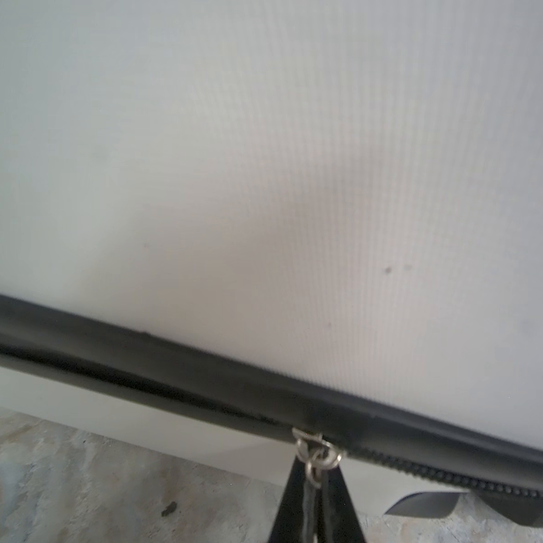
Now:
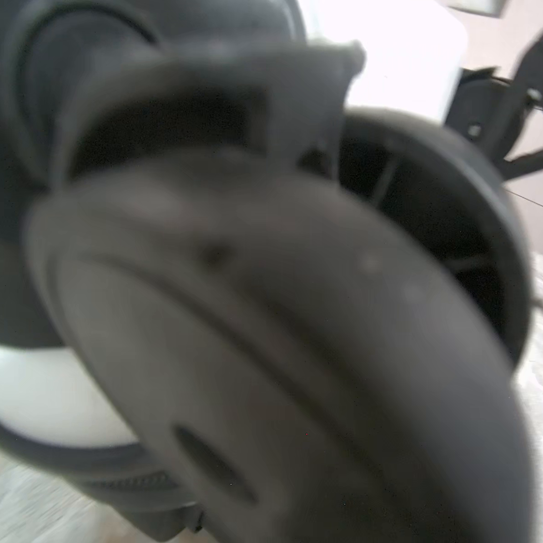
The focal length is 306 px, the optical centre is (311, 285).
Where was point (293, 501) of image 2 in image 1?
moved
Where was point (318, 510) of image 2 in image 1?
moved
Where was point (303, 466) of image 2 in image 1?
moved
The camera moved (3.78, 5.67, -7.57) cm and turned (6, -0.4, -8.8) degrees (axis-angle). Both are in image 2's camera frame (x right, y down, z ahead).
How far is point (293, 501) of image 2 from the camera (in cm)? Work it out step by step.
Match in image 1: it moved, so can't triangulate
Depth ~ 5.0 cm
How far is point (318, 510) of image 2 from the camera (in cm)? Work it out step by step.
Match in image 1: it moved, so can't triangulate
Depth ~ 4.9 cm
